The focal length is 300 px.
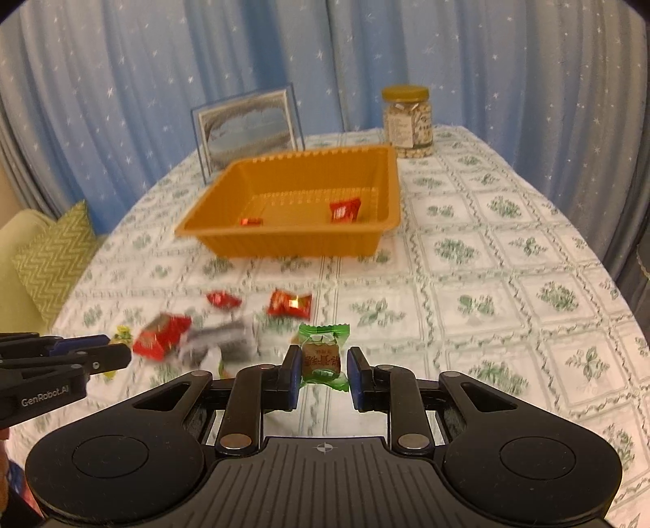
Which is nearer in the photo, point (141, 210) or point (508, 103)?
point (141, 210)

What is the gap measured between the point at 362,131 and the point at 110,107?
0.817 meters

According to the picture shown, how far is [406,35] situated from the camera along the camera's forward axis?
57.2 centimetres

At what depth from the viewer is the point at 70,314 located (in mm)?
363

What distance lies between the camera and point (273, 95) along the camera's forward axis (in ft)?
1.718

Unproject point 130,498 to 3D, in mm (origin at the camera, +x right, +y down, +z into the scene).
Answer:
(-33, 37, 34)

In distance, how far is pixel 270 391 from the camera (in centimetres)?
8.6

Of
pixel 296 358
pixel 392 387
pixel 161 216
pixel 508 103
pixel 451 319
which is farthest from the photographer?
pixel 508 103

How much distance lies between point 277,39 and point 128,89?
1.627 ft

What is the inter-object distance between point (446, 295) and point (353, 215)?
6.17 inches

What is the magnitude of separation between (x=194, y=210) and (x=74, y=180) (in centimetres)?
103.9

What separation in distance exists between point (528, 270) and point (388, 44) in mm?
708

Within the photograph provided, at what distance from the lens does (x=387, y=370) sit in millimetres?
93

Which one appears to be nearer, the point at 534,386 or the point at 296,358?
the point at 296,358

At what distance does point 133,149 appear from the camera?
805 mm

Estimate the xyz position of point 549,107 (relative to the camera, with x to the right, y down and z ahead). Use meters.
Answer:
(0.646, -0.501, 0.584)

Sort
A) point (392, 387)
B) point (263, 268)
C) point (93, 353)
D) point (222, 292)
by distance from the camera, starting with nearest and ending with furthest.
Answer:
point (392, 387) → point (93, 353) → point (222, 292) → point (263, 268)

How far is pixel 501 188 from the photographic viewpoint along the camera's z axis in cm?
40.8

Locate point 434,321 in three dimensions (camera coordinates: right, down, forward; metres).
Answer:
(0.103, 0.037, 0.269)

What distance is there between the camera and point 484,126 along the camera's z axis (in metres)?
0.752

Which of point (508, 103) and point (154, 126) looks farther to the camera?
point (154, 126)

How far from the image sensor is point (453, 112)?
2.240 feet

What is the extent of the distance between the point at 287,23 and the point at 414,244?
0.642 m
